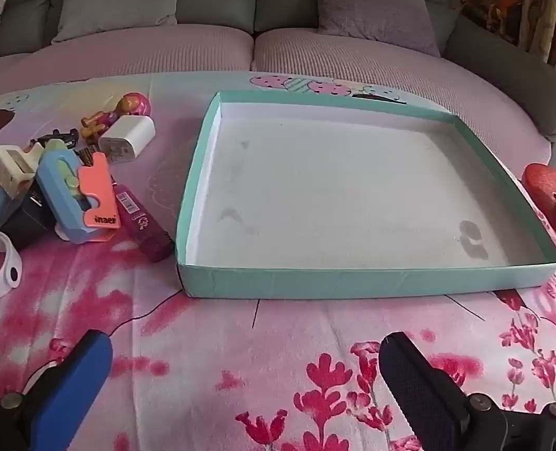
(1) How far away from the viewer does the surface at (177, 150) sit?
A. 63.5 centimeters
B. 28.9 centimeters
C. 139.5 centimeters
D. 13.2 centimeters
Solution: B.
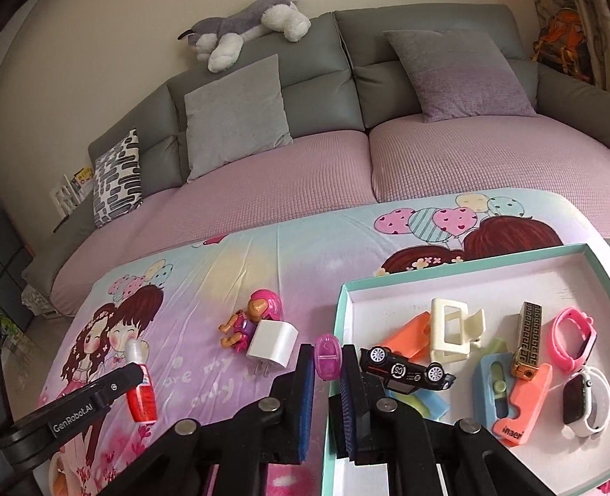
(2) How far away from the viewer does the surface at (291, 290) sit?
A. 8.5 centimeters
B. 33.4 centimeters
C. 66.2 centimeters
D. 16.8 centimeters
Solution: B.
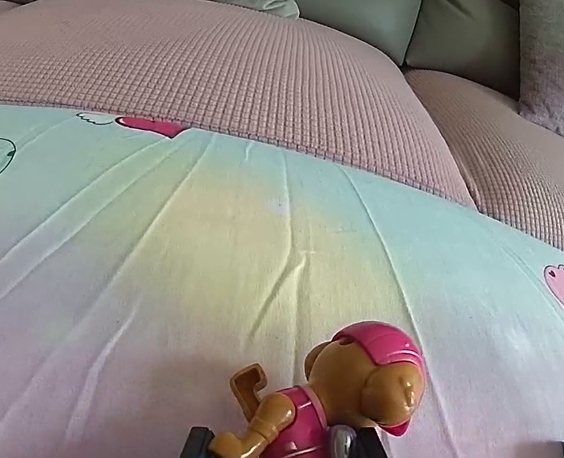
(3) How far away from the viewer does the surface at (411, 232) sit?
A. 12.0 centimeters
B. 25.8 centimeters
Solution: B.
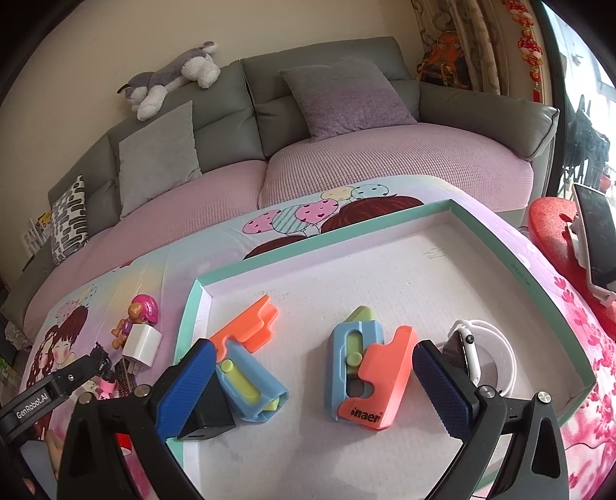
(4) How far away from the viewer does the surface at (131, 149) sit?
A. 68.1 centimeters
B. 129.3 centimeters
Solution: A.
